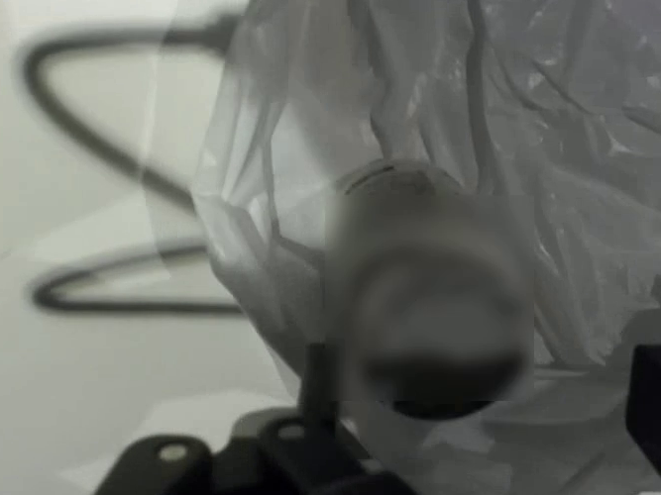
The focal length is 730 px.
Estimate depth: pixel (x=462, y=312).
16 centimetres
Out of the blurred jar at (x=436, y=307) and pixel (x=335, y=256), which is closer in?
the blurred jar at (x=436, y=307)
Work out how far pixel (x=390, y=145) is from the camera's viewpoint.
23 centimetres
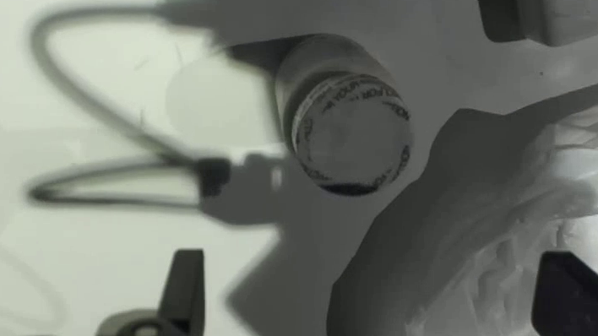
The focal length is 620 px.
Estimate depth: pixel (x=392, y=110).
20 centimetres
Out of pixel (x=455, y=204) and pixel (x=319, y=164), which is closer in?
pixel (x=319, y=164)
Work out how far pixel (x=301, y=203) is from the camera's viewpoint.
31 centimetres
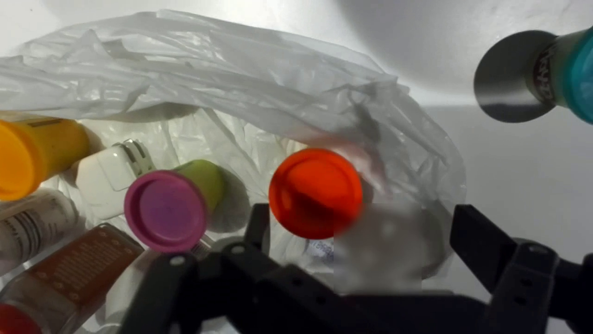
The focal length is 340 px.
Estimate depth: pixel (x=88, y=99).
19 centimetres
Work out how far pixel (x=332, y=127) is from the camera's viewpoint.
17 centimetres
